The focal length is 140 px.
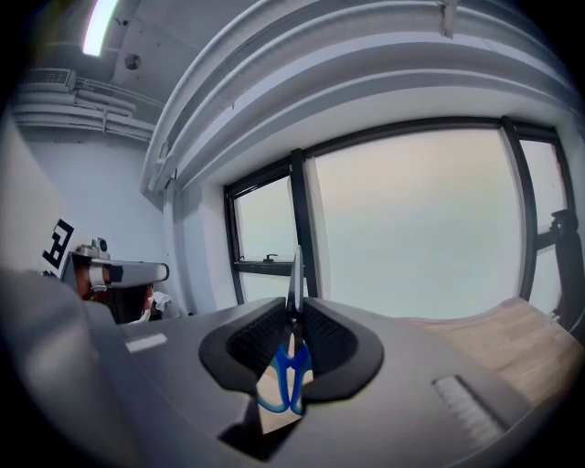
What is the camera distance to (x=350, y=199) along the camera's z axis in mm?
864

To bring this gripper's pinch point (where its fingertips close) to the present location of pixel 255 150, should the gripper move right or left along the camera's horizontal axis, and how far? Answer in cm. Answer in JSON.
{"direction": "left", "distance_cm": 26.5}

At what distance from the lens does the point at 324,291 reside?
0.974m

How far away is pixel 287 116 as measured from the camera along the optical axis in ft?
2.238

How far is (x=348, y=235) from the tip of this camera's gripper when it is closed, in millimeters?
861

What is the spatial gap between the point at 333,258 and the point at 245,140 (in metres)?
1.056

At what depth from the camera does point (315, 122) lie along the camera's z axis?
0.660 m

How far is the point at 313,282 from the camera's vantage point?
36.06 inches

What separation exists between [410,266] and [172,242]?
2.308m

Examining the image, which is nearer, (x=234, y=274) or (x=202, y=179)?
(x=202, y=179)

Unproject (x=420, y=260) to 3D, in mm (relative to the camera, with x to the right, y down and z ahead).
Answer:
(768, 176, 658)

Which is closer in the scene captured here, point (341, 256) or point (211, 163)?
point (341, 256)

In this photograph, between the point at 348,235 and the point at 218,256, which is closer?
the point at 348,235

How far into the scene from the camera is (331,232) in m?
0.944

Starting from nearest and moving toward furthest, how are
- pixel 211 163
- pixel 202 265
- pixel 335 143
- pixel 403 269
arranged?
pixel 403 269, pixel 335 143, pixel 211 163, pixel 202 265

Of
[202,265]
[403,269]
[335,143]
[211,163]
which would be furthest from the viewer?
[202,265]

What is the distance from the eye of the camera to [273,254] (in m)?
1.212

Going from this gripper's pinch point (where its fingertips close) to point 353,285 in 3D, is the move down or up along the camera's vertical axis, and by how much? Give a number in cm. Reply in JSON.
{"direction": "down", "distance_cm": 31.9}

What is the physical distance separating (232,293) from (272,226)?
2.895 ft

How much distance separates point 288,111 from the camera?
2.241 ft

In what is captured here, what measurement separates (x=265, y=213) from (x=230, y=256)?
0.622 metres

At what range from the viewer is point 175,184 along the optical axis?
1434 millimetres

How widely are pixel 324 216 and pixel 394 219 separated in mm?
455

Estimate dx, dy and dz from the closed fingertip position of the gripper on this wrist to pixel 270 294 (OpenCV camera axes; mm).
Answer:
(-222, 535, 1110)

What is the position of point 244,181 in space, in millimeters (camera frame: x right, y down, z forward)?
(-491, -497, 1268)

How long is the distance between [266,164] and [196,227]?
958mm

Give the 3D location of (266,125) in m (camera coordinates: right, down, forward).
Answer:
(-0.184, -0.696, 0.764)
